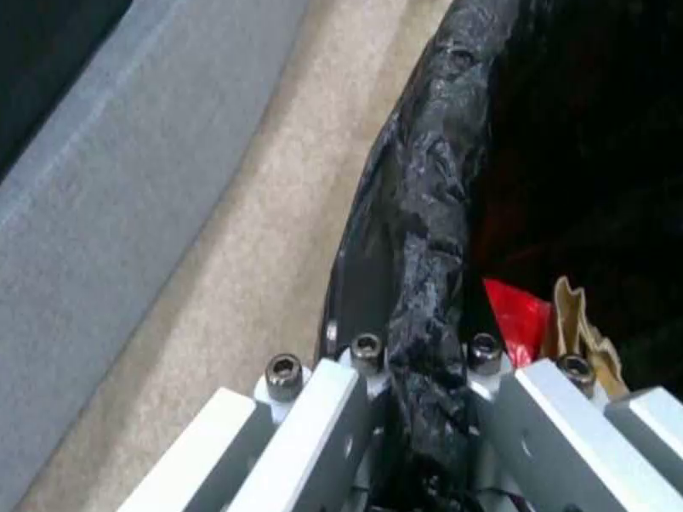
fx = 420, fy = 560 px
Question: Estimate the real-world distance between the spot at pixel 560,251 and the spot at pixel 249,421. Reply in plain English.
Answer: The real-world distance between the spot at pixel 560,251 and the spot at pixel 249,421 is approximately 20.7 cm.

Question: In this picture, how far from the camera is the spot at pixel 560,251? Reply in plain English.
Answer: The camera depth at the spot at pixel 560,251 is 22.9 cm.

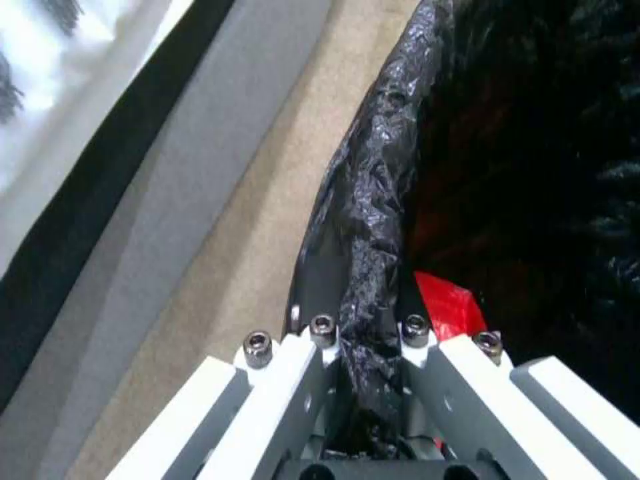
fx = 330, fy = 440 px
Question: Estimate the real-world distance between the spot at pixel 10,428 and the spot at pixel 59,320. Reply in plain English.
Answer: The real-world distance between the spot at pixel 10,428 and the spot at pixel 59,320 is approximately 9.8 cm.

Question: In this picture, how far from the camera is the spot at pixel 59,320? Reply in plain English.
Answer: The camera depth at the spot at pixel 59,320 is 36.2 cm.

